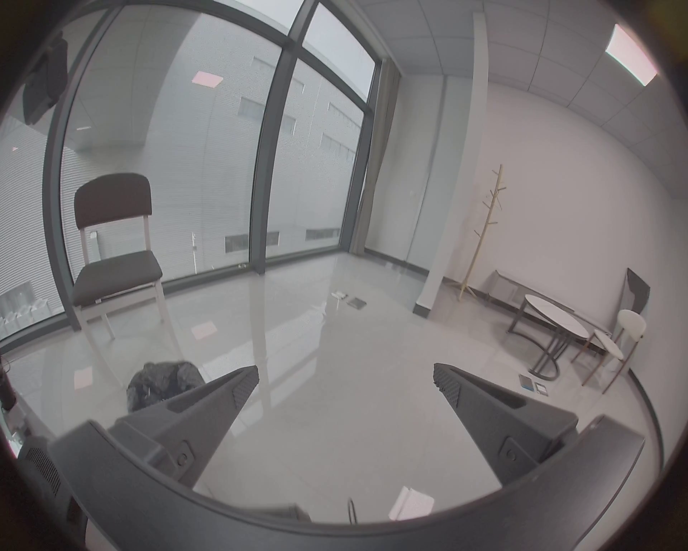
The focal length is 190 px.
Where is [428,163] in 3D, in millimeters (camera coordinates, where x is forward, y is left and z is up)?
(2162, -1166, 1529)

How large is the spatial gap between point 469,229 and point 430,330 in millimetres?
1537

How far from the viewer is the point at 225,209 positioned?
1.272m

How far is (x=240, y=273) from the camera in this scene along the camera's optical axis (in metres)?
1.510

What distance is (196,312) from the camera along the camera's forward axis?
0.968 meters

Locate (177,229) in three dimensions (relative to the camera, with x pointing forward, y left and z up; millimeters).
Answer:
(1007, 1159, 323)

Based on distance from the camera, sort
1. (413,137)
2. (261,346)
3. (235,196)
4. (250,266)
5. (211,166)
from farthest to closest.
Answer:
1. (413,137)
2. (250,266)
3. (235,196)
4. (211,166)
5. (261,346)

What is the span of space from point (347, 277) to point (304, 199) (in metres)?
0.970

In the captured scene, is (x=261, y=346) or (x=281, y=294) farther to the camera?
(x=281, y=294)

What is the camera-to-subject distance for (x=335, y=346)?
1.016 m

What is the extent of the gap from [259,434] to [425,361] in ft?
3.134

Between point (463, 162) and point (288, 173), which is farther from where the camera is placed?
point (288, 173)

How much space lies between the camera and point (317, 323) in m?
1.179

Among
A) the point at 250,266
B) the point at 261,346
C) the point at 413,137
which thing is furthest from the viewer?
the point at 413,137

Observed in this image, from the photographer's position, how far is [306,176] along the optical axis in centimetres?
180.4

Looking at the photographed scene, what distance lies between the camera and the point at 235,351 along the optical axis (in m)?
0.814

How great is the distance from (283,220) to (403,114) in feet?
7.641

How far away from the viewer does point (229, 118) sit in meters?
0.967

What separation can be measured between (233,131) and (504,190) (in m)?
2.838

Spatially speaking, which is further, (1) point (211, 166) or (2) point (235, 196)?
(2) point (235, 196)

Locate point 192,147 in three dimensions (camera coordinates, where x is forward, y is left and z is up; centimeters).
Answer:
(86.8, 101.0, 85.2)

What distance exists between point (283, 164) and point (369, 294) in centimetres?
145.1

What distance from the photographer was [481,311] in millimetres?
1818
